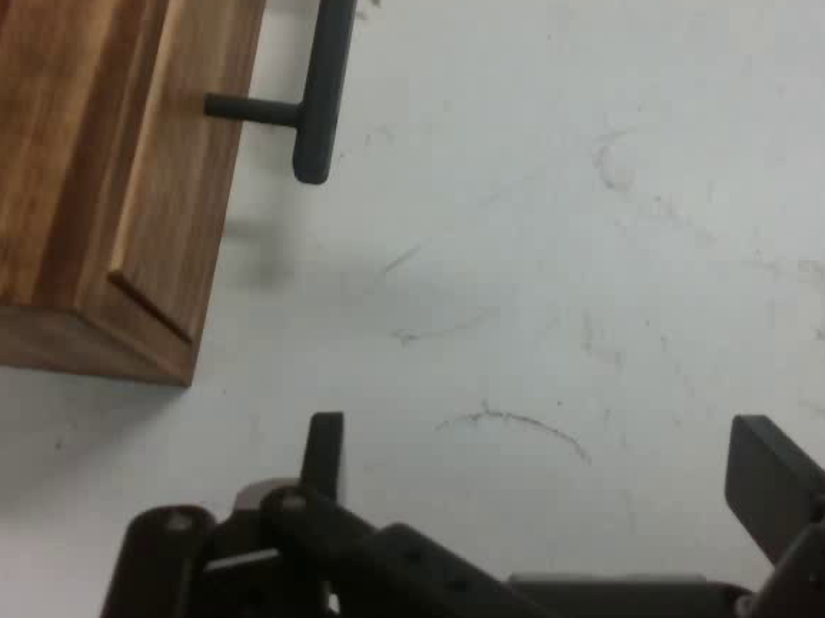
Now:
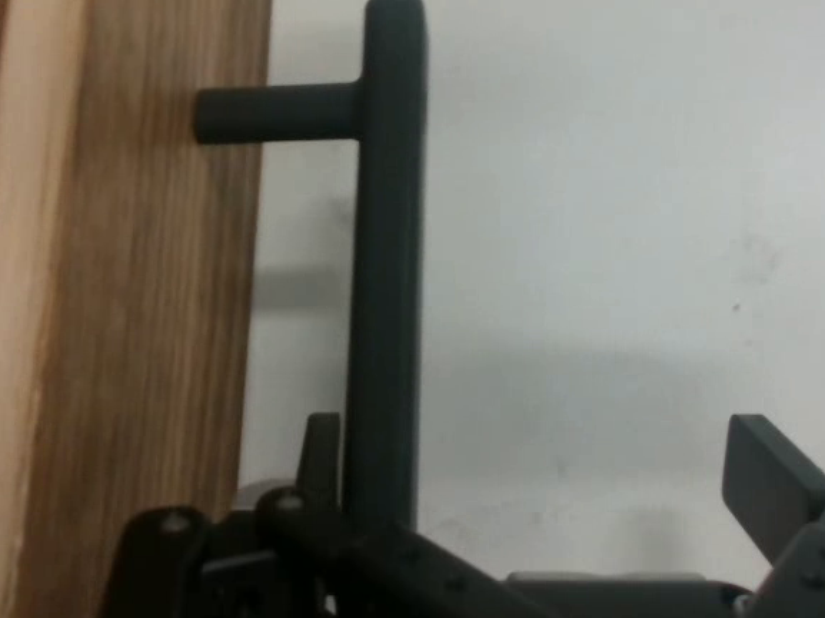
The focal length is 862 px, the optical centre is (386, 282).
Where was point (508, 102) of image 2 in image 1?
out of view
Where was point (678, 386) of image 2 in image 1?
[513, 70]
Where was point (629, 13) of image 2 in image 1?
out of view
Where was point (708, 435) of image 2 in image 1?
[525, 94]
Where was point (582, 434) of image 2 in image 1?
[459, 89]
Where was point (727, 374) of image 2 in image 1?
[540, 66]
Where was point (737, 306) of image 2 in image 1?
[550, 33]
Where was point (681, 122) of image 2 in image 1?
out of view
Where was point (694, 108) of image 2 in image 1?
out of view
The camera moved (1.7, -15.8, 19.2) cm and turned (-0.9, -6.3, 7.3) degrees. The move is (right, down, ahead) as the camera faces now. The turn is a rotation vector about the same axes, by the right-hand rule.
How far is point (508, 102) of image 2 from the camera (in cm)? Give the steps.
Match in image 1: out of view, so can't triangulate
Depth ≈ 27.9 cm
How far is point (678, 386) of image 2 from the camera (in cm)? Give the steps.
Match in image 1: (513, 70)
Lens distortion: small
With the camera's turn undone = (513, 70) rotated by (0.9, 6.3, -7.3) degrees = (582, 30)
Shift in y = 30 − 386 = -356 px
Pixels from centre = 30 − 282 = -252 px
Depth = (focal length × move down − pixels from centre × move ahead) ÷ shift = (862 × (-15.8) − (-252) × 19.2) ÷ (-356) = (-13619.6 − (-4838.4)) ÷ (-356) = -8781.2 ÷ (-356) = 24.7 cm
